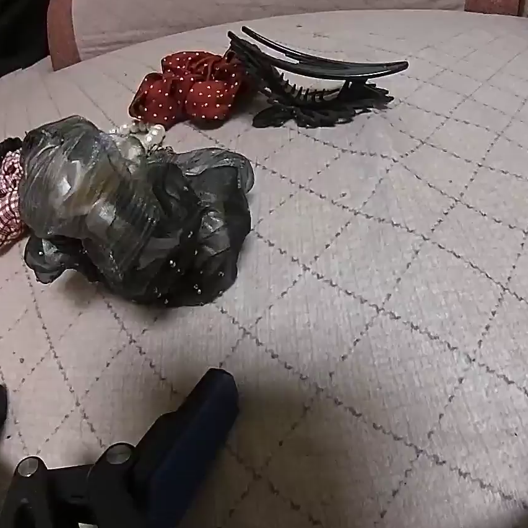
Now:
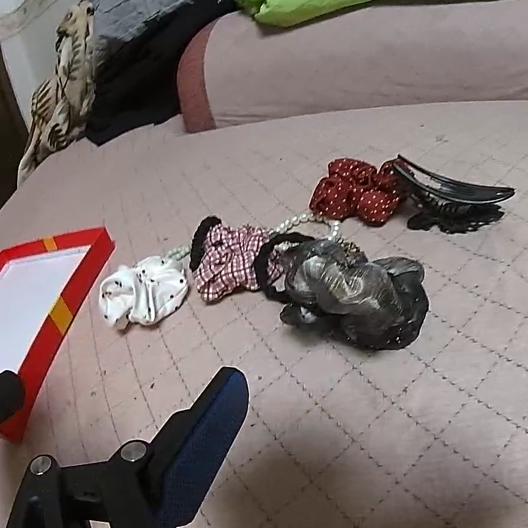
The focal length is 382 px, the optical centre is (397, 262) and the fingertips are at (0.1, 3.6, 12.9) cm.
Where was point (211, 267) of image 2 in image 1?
out of view
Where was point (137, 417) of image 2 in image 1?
out of view
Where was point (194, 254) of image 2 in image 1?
out of view
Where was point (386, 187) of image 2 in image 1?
[225, 73]
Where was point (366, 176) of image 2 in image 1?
[206, 66]
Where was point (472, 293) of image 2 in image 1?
[335, 204]
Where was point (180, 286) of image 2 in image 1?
out of view
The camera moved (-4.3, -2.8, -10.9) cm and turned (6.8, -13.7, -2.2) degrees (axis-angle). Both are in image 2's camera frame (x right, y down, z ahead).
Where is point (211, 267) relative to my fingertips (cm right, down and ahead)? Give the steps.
In image 1: out of view, so can't triangulate
Estimated depth ≈ 27.5 cm
Right of the camera ≈ -14.6 cm
Down from the camera ≈ 0.4 cm
Offset = (right, down, depth) − fingertips = (-14.6, 0.4, 27.5) − (0.1, 3.6, 12.9) = (-14.7, -3.2, 14.6) cm
Is that point where the fingertips would close? no
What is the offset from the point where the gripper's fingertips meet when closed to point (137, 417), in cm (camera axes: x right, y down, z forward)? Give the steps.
In image 1: out of view, so can't triangulate
Estimated depth ≈ 20.4 cm
Right of the camera ≈ -18.1 cm
Down from the camera ≈ 10.8 cm
Offset = (right, down, depth) − fingertips = (-18.1, 10.8, 20.4) − (0.1, 3.6, 12.9) = (-18.2, 7.2, 7.5) cm
Is that point where the fingertips would close? no
